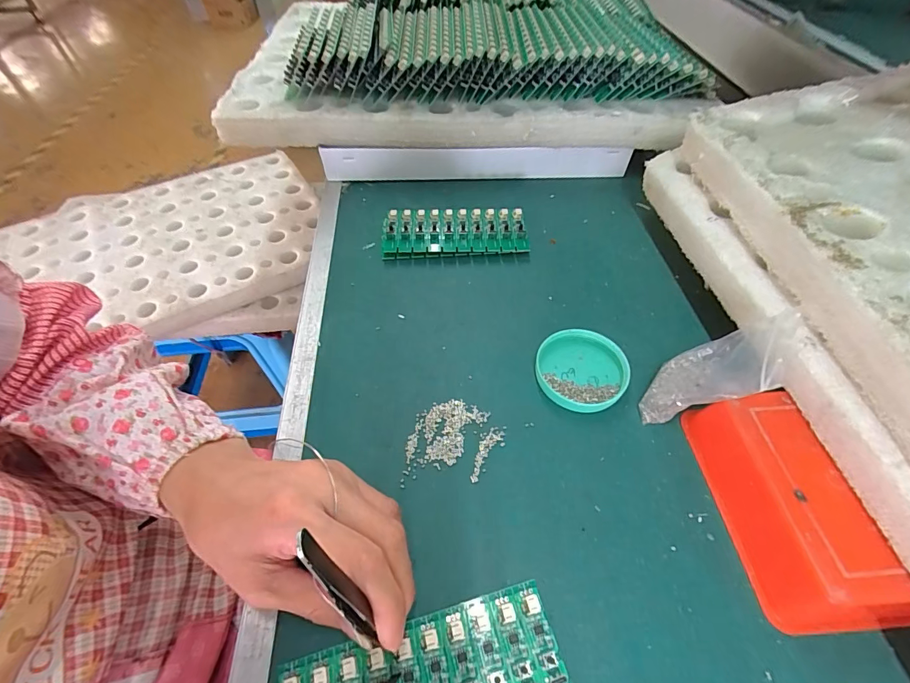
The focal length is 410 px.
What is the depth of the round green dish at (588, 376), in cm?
31.0
